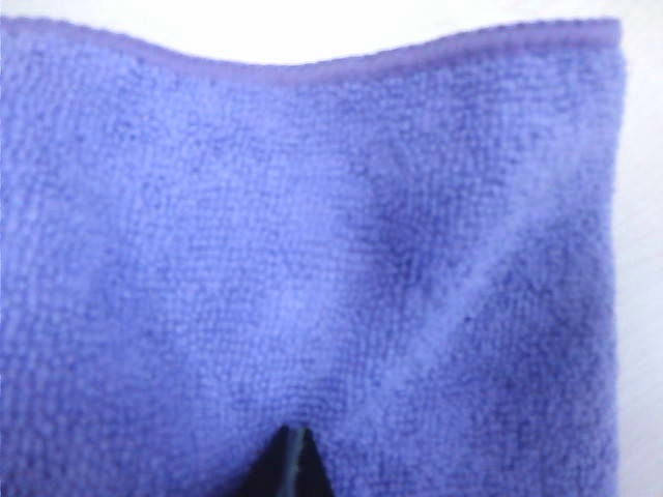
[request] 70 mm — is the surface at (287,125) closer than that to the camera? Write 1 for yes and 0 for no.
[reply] 0
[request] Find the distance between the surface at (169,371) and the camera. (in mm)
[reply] 86 mm.
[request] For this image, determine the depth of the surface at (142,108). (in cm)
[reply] 8.9 cm.
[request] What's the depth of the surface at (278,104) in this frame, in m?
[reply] 0.098 m.
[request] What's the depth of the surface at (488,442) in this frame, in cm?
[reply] 10.3 cm.
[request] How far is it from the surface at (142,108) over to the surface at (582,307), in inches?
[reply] 3.8 in.
